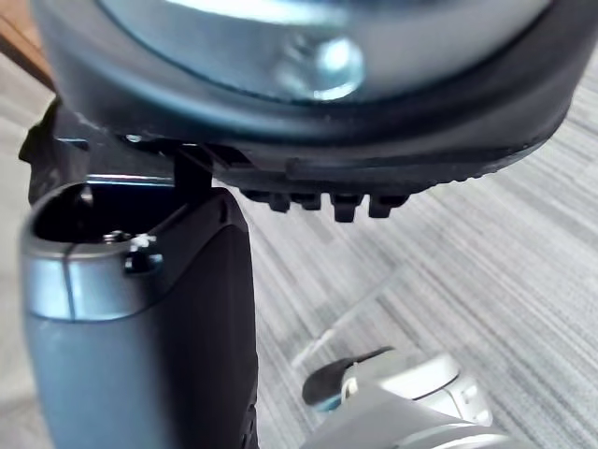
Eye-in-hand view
### Please tell me the depth of the spot at pixel (85, 340) as seen from the camera. (in millimeters) Roughly is fine. Spell it out.
Forty-five millimetres

### distance camera the spot at pixel (561, 177)
(in millimeters) Roughly is fine. Spell it out.
Five hundred thirty-one millimetres

### If you measured from the camera, would the spot at pixel (584, 171) or the spot at pixel (459, 108) be closer?
The spot at pixel (459, 108)

### How far is the spot at pixel (325, 237) from the spot at pixel (85, 340)? (in millimeters) Roughly is fine. Spell it out.
Five hundred fifty-eight millimetres

### the depth at the spot at pixel (325, 237)? (in millimeters) Roughly is fine. Spell it out.
Five hundred ninety-eight millimetres

